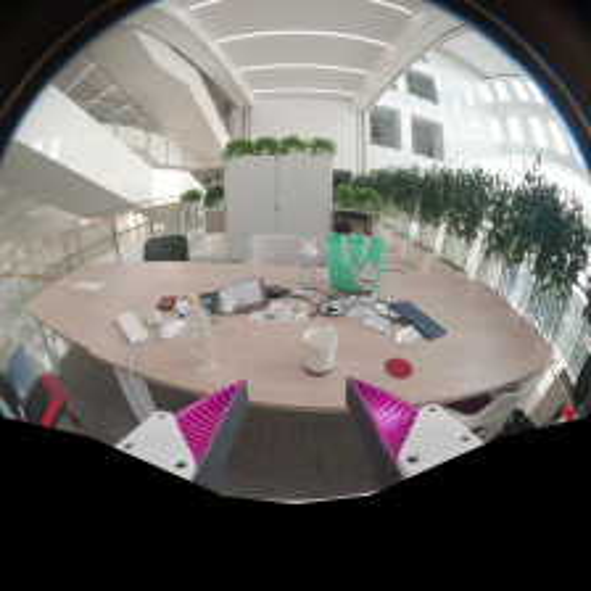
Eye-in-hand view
Of the spot at pixel (302, 336) and the spot at pixel (257, 246), is the latter farther from the camera? Answer yes or no.
Answer: yes
does the white cabinet sit closer to the lens than the spot at pixel (339, 312) does
Answer yes or no.
Answer: no
